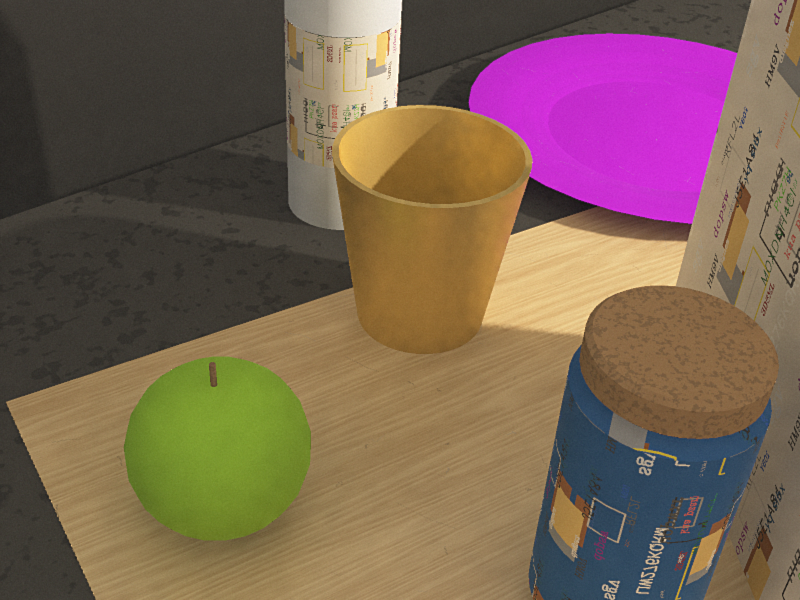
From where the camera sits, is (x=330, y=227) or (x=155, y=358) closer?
(x=155, y=358)

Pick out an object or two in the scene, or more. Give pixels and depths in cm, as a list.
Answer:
- jar [652, 447]: 31.2 cm
- cup [425, 247]: 45.6 cm

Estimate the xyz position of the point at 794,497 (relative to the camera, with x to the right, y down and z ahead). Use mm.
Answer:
(139, 70, 370)

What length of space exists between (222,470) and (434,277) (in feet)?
0.47

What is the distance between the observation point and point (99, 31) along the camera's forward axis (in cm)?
67.2

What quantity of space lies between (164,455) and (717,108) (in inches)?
19.32

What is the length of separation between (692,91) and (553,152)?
0.15 m

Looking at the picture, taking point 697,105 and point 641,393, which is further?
point 697,105

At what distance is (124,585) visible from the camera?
0.40 meters

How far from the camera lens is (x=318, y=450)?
45.4cm

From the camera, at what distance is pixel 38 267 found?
0.55 metres

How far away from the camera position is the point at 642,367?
1.024 feet

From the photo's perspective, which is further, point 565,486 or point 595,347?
point 565,486

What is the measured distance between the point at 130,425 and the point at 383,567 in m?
0.11

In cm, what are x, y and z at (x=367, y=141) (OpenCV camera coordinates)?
(-1.6, -7.6, 50.3)

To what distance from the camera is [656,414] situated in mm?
305

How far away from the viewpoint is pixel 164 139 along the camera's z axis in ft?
2.46

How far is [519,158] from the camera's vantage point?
48.5cm
